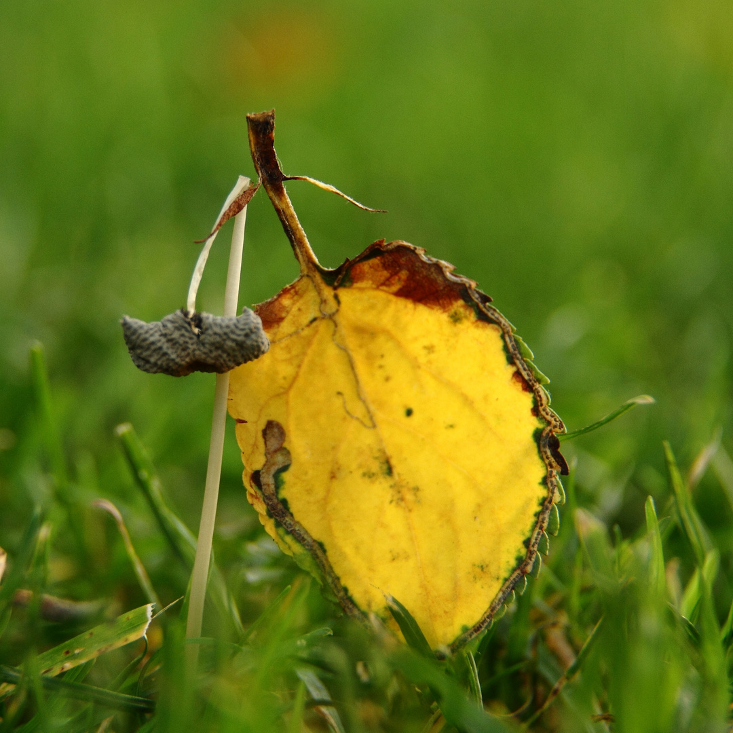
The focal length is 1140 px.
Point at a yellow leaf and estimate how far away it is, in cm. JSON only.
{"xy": [394, 431], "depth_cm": 11.5}
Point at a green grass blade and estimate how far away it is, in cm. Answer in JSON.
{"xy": [174, 523], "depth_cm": 13.8}
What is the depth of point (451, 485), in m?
0.114
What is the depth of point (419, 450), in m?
0.115
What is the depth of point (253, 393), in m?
0.115
